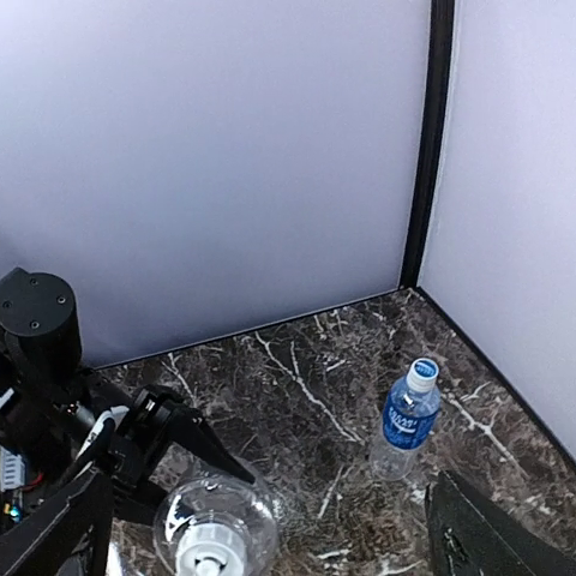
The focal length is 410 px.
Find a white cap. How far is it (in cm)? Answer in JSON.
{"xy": [424, 371], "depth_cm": 39.9}
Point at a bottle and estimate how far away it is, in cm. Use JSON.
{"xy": [411, 408], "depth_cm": 41.4}
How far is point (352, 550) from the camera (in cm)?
43.3
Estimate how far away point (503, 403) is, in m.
0.587
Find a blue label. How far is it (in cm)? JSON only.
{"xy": [406, 432], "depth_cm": 42.6}
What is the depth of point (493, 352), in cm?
66.9
